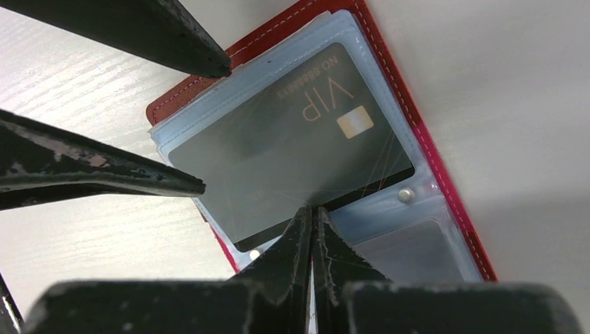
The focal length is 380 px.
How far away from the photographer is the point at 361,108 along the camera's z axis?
0.131m

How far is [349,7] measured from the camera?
0.131m

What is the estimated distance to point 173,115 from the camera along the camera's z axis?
0.520 feet

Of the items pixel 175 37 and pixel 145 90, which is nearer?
pixel 175 37

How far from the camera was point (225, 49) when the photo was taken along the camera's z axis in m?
0.153

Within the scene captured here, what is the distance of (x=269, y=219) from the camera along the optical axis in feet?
0.513

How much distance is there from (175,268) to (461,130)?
14.9cm

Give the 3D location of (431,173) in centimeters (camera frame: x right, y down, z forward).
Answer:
(4.9, 0.2, 13.1)

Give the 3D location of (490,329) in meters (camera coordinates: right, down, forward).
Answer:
(0.017, 0.014, 0.030)

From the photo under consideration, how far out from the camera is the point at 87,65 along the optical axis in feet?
0.592

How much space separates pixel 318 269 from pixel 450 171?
0.238 ft

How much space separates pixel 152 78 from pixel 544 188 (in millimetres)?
162

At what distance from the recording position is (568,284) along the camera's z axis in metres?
0.128

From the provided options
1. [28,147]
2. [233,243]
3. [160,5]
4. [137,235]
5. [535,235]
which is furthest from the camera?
[137,235]

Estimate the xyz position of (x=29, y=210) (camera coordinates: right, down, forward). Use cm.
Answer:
(-15.1, 2.5, 22.1)

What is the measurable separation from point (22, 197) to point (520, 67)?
156 millimetres

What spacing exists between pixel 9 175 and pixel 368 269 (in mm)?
76

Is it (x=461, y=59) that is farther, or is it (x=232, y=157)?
(x=232, y=157)

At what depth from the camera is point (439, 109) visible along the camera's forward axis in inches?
5.10

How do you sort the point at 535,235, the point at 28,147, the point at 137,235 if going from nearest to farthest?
the point at 28,147 → the point at 535,235 → the point at 137,235

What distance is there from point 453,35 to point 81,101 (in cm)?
16.9

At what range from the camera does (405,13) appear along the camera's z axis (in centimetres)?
12.6

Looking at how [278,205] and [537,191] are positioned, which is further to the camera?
[278,205]
